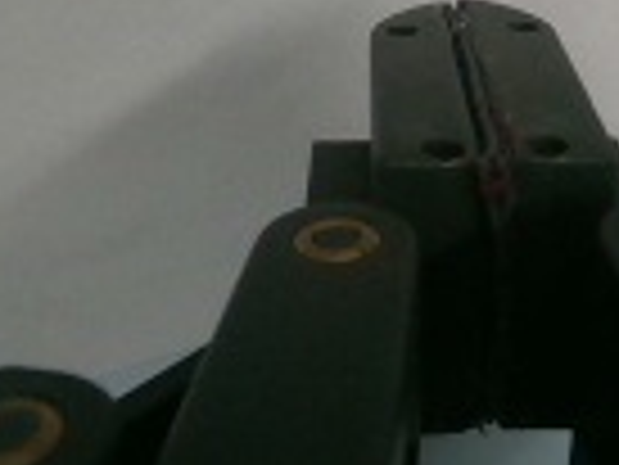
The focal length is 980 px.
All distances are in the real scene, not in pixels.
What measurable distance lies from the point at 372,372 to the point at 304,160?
62 mm

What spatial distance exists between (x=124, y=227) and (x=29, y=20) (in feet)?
0.09

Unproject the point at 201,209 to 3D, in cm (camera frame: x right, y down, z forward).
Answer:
(-1.2, -0.3, 11.6)

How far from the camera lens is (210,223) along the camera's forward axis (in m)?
0.12

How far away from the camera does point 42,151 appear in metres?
0.11

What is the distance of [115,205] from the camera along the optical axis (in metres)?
0.12

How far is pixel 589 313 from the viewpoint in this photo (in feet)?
0.24

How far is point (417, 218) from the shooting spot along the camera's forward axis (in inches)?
2.96

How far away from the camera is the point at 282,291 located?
6.6 centimetres

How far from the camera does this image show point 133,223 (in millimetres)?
116

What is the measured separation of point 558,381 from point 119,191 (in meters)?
0.06

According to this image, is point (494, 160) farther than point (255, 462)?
Yes

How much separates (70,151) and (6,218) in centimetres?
1.0

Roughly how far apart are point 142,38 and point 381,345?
0.218 feet

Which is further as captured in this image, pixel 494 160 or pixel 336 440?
pixel 494 160

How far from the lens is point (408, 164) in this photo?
0.07 m

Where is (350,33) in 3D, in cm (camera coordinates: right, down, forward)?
(0.5, -2.4, 11.7)

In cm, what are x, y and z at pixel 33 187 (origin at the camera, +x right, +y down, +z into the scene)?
(-3.1, -0.5, 11.5)

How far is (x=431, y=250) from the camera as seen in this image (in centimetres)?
7.6

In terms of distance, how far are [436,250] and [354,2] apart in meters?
0.05
